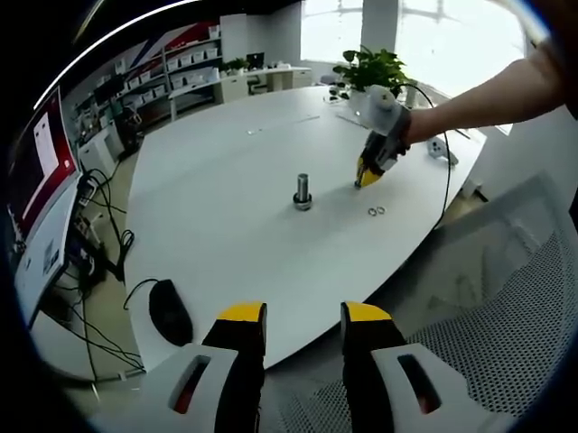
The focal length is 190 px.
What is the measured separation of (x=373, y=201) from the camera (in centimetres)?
37.5

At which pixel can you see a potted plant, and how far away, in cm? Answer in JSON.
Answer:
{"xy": [371, 68], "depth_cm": 70.1}

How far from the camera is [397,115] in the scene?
0.231 m

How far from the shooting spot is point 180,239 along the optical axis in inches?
12.36

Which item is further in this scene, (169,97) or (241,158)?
(169,97)

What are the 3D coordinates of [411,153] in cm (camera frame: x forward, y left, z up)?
(52.4, -36.5, 21.5)

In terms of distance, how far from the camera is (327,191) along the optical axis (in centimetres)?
39.2

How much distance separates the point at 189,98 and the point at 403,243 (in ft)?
18.196

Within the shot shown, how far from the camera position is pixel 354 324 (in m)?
0.075

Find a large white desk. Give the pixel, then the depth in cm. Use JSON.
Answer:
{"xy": [225, 208], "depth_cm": 36.3}

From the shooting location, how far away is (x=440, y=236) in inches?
12.58

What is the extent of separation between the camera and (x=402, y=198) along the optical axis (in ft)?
1.252

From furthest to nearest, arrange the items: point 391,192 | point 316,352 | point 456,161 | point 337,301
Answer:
point 456,161 > point 391,192 > point 337,301 > point 316,352

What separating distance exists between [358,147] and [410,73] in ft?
7.993

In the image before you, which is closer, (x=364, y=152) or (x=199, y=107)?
(x=364, y=152)

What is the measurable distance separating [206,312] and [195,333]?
3.8 cm

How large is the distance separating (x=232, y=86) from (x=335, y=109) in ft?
7.893

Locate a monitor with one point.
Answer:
(41, 194)

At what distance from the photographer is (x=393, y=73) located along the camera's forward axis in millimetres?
690

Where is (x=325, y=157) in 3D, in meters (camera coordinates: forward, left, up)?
(0.480, -0.067, 0.162)
